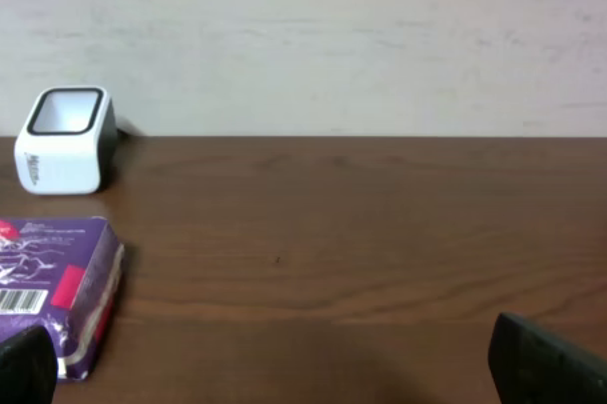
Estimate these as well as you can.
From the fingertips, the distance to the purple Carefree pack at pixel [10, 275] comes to 0.24 m.
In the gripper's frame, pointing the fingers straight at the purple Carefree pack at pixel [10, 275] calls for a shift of 0.16 m left and 0.08 m down.
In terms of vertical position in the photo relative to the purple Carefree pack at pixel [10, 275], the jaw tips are further down.
